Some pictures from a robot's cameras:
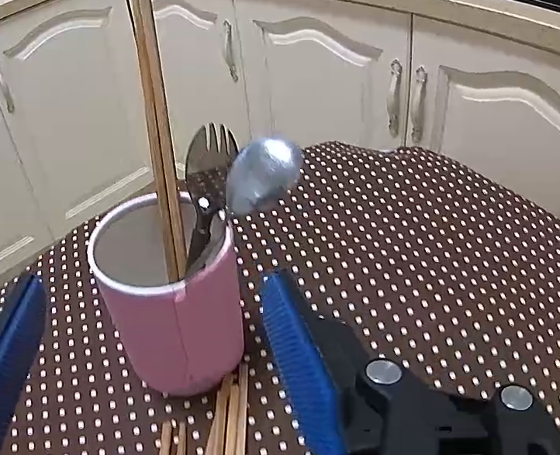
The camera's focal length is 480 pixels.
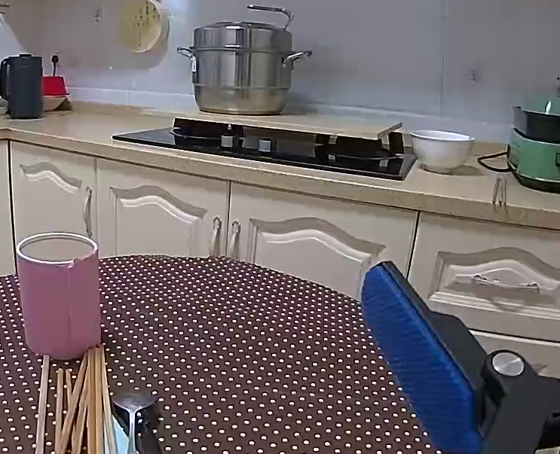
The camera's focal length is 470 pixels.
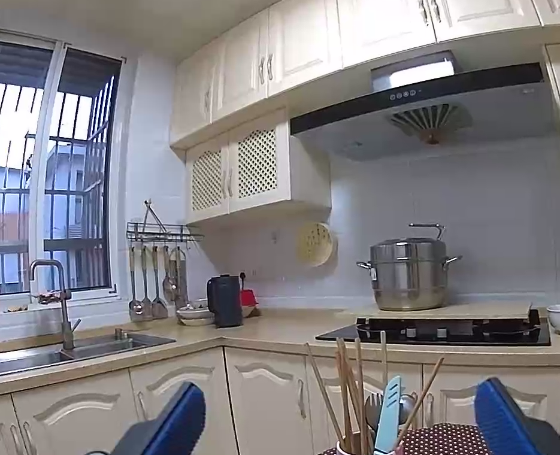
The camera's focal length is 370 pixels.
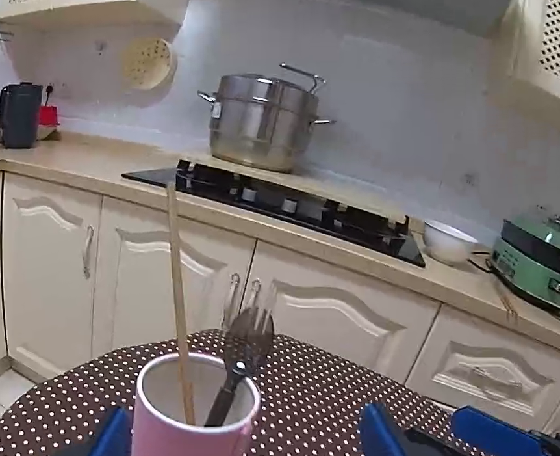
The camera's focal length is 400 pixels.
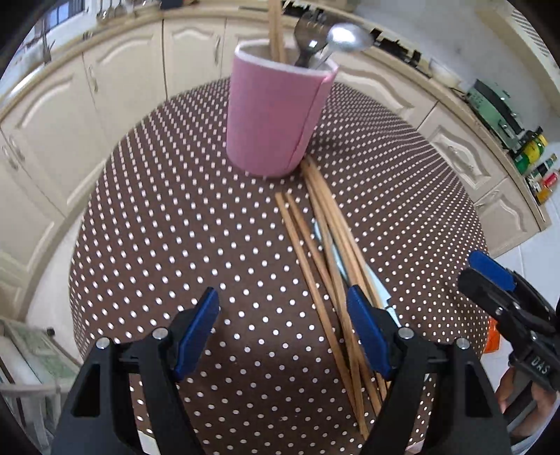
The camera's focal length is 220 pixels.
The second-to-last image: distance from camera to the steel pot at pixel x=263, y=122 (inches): 40
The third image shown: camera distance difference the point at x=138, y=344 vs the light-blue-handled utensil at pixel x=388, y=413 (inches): 36
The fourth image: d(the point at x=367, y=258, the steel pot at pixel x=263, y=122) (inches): 18
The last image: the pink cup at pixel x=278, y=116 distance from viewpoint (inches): 6
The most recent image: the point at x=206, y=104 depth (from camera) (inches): 9
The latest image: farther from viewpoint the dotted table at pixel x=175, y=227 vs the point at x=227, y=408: dotted table at pixel x=175, y=227
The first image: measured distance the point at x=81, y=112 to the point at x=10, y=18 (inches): 13
